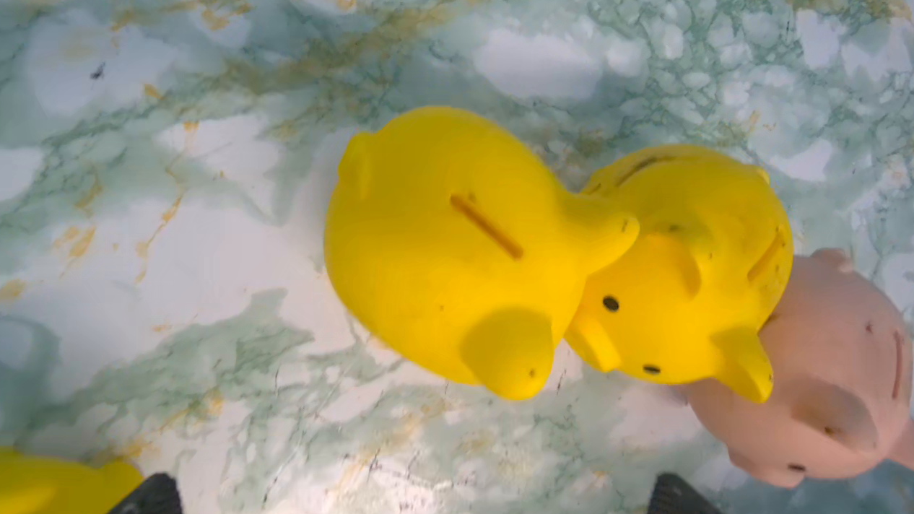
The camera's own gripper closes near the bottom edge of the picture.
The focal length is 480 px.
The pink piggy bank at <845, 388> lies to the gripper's right.
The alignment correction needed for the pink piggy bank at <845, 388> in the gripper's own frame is 21.0 cm to the right and 8.1 cm down.
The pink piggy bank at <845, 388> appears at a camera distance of 23.1 cm.
